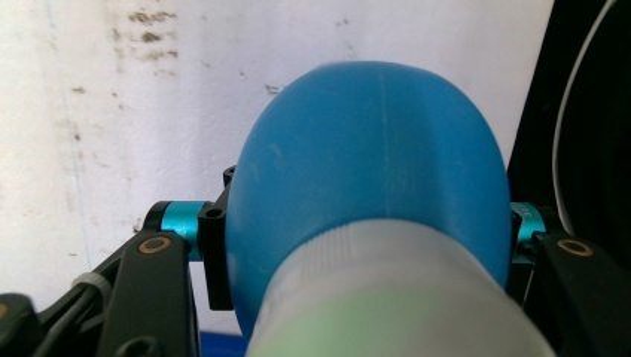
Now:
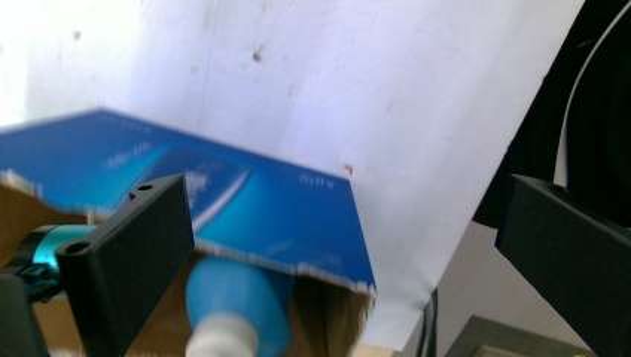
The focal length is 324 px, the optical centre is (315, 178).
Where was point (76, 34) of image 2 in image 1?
out of view
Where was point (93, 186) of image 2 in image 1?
out of view
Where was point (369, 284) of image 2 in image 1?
out of view
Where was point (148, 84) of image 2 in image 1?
[27, 277]
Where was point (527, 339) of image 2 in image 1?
out of view
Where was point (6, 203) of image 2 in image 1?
out of view
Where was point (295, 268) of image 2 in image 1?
out of view
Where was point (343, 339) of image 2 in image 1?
out of view
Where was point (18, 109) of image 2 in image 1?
out of view
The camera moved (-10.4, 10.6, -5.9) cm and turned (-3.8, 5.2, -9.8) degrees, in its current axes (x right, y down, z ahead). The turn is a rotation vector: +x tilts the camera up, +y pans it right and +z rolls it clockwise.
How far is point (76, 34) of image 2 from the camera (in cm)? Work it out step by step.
Match in image 1: out of view, so can't triangulate
Depth by eye ≈ 27.6 cm
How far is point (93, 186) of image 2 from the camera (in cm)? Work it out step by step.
Match in image 1: out of view, so can't triangulate
Depth by eye ≈ 17.8 cm
